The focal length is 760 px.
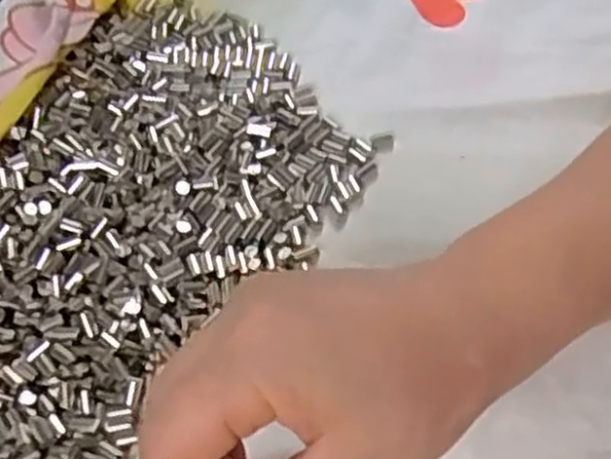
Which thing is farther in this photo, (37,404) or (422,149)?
(422,149)

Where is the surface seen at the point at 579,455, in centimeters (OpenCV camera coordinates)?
(10.1, 8.4, 27.0)

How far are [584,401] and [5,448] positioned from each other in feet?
0.732

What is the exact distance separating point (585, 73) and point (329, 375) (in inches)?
9.02

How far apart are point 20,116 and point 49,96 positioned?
0.022 m

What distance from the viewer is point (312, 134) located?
0.370 meters

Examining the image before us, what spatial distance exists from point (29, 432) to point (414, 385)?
0.594 feet

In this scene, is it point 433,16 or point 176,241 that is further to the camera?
point 433,16

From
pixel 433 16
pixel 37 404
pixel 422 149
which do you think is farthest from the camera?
pixel 433 16

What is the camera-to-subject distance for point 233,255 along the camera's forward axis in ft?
1.109

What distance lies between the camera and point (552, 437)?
0.276 meters

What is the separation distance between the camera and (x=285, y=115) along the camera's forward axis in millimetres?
378

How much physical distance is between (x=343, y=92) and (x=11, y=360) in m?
0.190

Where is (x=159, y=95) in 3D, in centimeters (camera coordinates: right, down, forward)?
(-7.0, -6.5, 38.7)

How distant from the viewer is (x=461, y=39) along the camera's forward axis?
383 mm

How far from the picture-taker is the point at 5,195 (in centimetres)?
36.1

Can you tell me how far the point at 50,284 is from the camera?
342mm

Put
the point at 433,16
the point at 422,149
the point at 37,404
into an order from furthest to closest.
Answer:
the point at 433,16 > the point at 422,149 > the point at 37,404

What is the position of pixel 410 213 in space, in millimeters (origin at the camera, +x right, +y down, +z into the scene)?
(48, -7, 343)

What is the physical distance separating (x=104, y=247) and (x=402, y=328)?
184 mm

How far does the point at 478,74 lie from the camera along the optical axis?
0.368m

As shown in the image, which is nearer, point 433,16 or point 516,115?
point 516,115

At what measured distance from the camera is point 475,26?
38.4 cm
